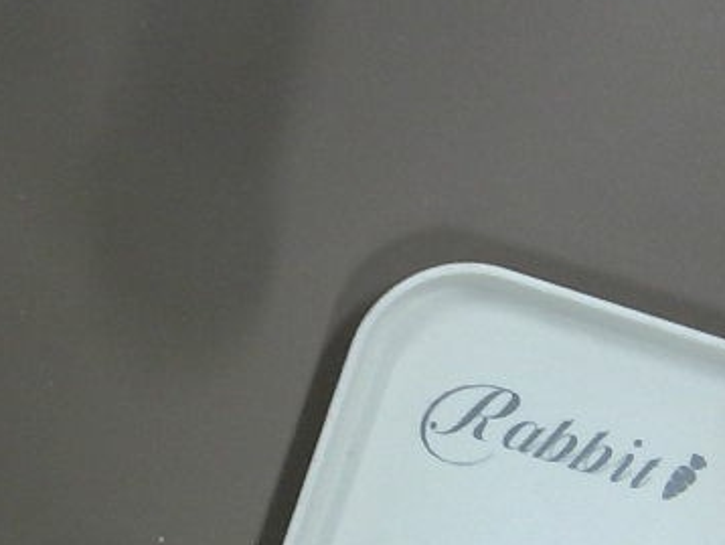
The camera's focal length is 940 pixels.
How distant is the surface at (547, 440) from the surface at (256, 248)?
10.8 cm

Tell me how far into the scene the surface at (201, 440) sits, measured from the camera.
28.9 cm

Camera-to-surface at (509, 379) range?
29.1 cm

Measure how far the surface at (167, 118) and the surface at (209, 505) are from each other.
12.0 cm

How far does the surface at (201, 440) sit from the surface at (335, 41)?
12.8 cm

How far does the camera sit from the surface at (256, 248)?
28.4 cm

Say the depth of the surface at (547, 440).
29.4 cm

